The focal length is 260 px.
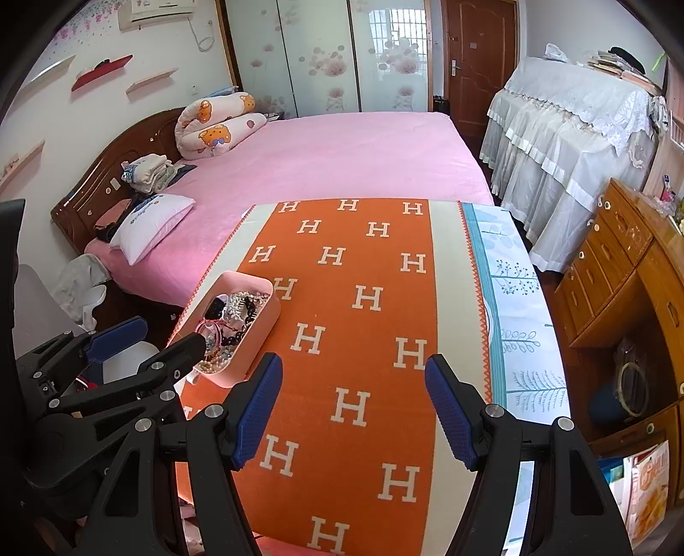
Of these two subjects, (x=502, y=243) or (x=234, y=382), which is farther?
(x=502, y=243)

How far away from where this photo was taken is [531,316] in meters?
0.36

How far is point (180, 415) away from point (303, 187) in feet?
3.22

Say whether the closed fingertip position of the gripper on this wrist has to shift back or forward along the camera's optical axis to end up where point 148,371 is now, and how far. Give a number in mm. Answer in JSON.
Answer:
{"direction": "back", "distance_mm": 38}

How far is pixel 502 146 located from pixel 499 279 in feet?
5.90

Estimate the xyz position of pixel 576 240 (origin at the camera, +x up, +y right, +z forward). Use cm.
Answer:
(27.8, 119.9, 101.5)

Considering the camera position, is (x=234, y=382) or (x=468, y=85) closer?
(x=234, y=382)

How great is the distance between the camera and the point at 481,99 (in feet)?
7.56

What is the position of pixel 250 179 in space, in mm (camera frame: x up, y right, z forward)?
(519, -473, 1072)

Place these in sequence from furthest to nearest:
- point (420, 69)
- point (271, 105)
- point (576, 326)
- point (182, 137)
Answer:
point (271, 105)
point (420, 69)
point (182, 137)
point (576, 326)

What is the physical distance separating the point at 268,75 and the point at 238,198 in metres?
2.15

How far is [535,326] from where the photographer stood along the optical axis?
1.144 feet

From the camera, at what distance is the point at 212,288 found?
40.9 cm

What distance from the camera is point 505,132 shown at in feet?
4.82

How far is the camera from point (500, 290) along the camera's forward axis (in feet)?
1.31

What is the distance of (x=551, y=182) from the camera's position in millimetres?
991

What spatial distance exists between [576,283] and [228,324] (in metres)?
1.41

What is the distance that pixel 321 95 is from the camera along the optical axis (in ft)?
7.02

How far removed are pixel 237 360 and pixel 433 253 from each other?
1.230ft

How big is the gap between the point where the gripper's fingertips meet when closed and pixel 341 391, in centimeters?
21.6

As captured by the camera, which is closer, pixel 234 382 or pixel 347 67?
pixel 234 382

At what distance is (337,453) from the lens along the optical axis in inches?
10.75

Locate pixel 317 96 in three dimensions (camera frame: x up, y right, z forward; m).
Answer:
(2.017, -0.368, 2.149)

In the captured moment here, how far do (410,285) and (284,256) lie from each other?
0.25 meters

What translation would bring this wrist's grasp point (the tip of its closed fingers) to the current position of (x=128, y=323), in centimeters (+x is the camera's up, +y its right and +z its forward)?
(1.4, -16.1, 0.7)

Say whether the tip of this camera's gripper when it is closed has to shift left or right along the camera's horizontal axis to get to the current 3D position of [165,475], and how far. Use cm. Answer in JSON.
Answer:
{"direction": "left", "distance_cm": 6.4}

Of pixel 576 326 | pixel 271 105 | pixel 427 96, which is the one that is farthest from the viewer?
pixel 271 105
